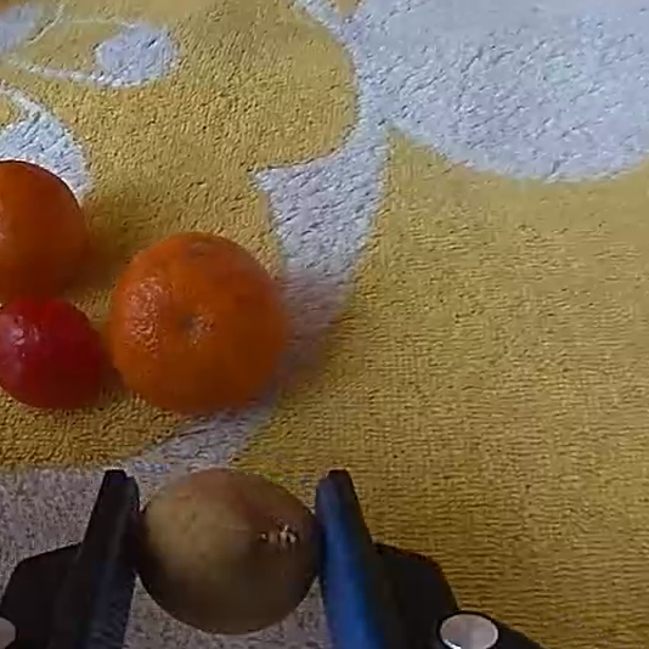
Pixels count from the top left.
(1) Please work out how wide the orange near (198,326) is. Round it. Say it as you would aloud.
Solution: Four centimetres.
(2) i need the depth for the orange near (198,326)
Round it. Say it as you would aloud.
Solution: Sixteen centimetres.
